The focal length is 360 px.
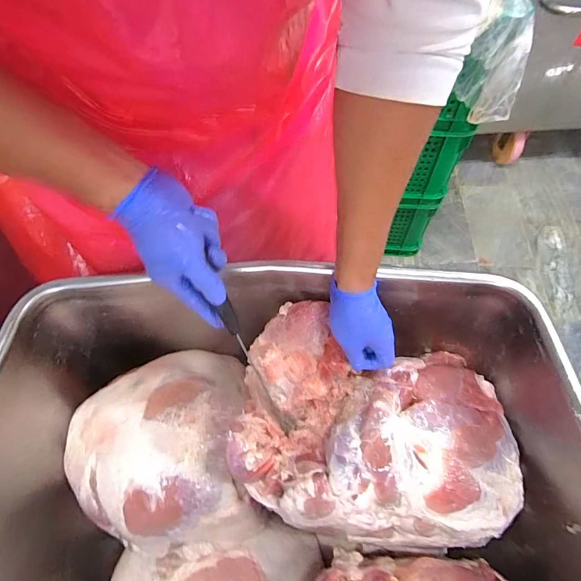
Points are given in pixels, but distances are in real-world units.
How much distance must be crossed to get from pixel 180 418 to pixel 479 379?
43.1 cm

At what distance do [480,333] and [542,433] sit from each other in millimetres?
161

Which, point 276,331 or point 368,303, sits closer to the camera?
point 368,303

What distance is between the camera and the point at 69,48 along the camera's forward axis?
0.238m

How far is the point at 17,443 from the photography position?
43.6 centimetres

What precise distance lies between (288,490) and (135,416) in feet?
0.752

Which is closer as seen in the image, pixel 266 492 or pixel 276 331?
pixel 266 492

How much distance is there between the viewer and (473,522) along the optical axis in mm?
398

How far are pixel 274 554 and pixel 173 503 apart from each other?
0.601 feet

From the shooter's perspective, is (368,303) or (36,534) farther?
(36,534)

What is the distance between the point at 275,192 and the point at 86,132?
0.794ft

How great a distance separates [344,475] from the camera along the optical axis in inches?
15.72

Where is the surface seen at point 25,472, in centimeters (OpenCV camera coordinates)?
(-33.6, 23.1, 45.5)

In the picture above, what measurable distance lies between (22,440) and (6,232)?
1.316 ft

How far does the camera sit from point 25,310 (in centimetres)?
44.2

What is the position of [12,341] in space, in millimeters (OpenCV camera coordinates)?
(-330, 60, 425)

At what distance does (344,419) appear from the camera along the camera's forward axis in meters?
0.465

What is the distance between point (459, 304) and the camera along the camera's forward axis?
50.5 centimetres

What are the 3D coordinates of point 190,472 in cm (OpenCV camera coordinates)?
(-12.3, 22.5, 44.2)

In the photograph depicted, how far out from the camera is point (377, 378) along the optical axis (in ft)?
1.637

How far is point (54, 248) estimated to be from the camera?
2.007 feet
